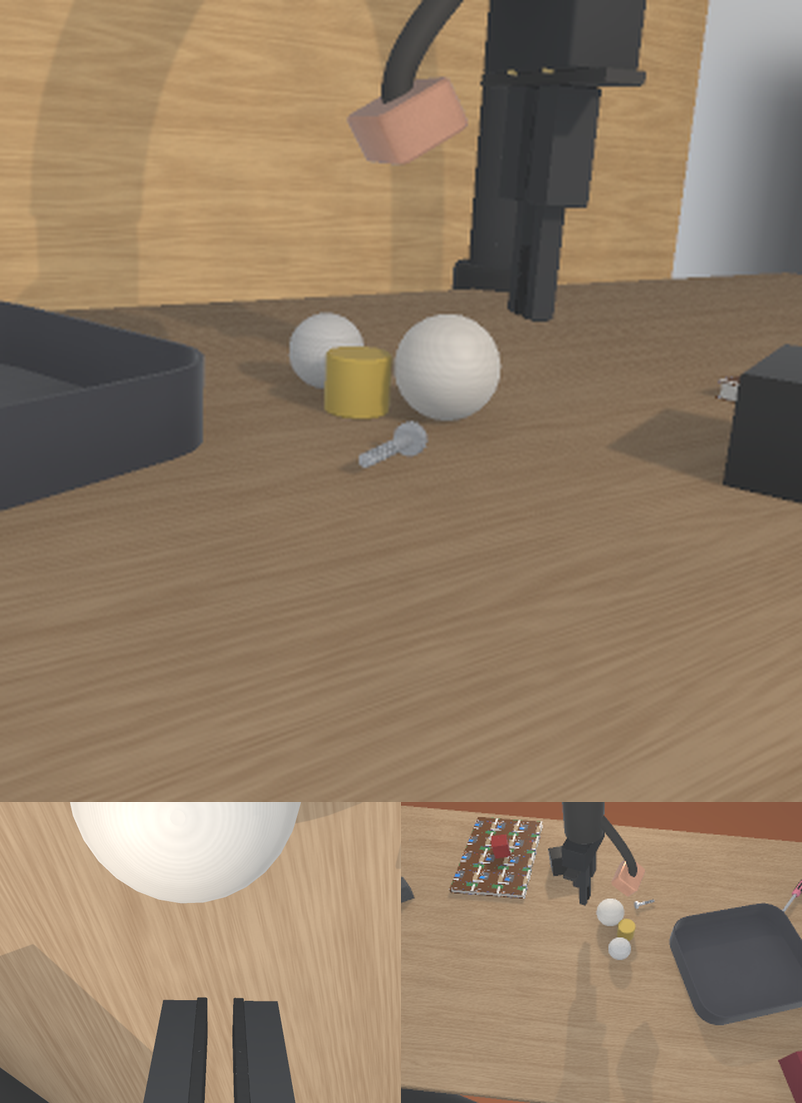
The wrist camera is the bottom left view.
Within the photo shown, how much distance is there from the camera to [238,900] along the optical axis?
13.7cm

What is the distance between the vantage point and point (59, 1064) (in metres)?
0.179

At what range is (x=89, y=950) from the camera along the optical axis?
0.489 ft

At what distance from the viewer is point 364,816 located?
12.2 cm

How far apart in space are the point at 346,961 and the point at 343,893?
27 millimetres

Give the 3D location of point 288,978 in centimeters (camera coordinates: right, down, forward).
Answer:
(3.2, 0.9, 15.2)

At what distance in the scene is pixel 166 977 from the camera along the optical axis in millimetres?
154

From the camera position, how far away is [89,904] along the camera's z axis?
0.140 m

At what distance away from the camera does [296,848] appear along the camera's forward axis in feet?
0.417

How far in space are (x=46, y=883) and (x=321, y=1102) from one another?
0.475 ft

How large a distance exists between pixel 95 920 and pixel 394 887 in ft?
0.321

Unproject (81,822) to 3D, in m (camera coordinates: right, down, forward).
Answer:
(-0.024, -0.026, 0.085)

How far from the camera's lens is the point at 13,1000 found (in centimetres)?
16.2

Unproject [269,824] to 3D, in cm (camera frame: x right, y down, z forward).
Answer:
(1.3, -2.4, 8.0)

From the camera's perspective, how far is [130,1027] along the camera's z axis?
6.58 inches

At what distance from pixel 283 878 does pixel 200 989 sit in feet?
0.168

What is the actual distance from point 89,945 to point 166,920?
0.029 metres
